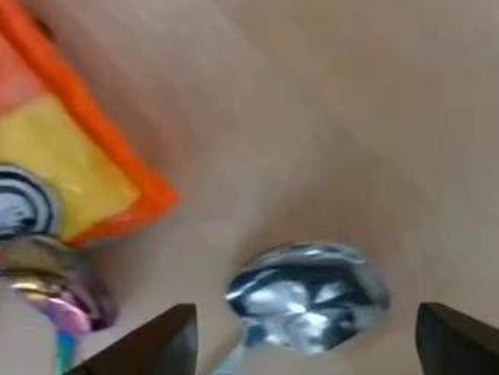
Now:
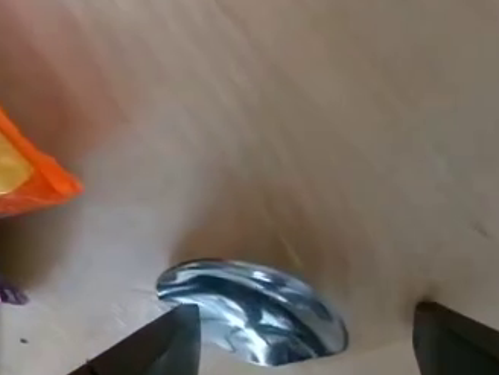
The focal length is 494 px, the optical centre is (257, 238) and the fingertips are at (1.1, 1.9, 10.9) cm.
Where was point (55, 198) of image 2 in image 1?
[157, 212]
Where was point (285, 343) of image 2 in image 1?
[337, 322]
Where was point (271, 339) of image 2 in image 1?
[327, 318]
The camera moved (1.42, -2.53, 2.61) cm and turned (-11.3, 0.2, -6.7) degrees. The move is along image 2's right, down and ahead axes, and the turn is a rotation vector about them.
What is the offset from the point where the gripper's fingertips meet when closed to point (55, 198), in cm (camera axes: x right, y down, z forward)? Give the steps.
Same point in image 1: (157, 212)
Lens distortion: small
With the camera's turn undone = (157, 212) rotated by (11.3, -0.2, 6.7) degrees = (162, 100)
Parallax in x = 162 - 55 = 107 px
Pixels from centre = 162 - 257 = -95 px
Depth = (focal length * move right - pixels from centre * move ahead) / parallax = (494 * 1.42 - (-95) * 2.61) / 107 = (701.48 - (-247.95)) / 107 = 949.43 / 107 = 8.9 cm
Right of the camera = (x - centre x) * depth / focal length = (55 - 257) * 8.9 / 494 = -3.6 cm
Down from the camera = (y - centre y) * depth / focal length = (198 - 238) * 8.9 / 494 = -0.7 cm
Offset = (right, down, depth) - fingertips = (-3.6, -0.7, 8.9) - (1.1, 1.9, 10.9) = (-4.7, -2.6, -2.0) cm
Between the fingers? no
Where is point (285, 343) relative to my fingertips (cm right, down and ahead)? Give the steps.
Same point in image 1: (337, 322)
Lens distortion: small
With the camera's turn undone = (337, 322) rotated by (11.3, -0.2, 6.7) degrees = (329, 232)
Parallax in y = 232 - 343 = -111 px
Pixels from centre = 232 - 238 = -6 px
Depth = (focal length * move down - pixels from centre * move ahead) / parallax = (494 * (-2.53) - (-6) * 2.61) / (-111) = (-1249.82 - (-15.66)) / (-111) = -1234.16 / (-111) = 11.1 cm
Right of the camera = (x - centre x) * depth / focal length = (285 - 257) * 11.1 / 494 = 0.6 cm
Down from the camera = (y - centre y) * depth / focal length = (343 - 238) * 11.1 / 494 = 2.4 cm
Offset = (right, down, depth) - fingertips = (0.6, 2.4, 11.1) - (1.1, 1.9, 10.9) = (-0.5, 0.5, 0.2) cm
Between the fingers? yes
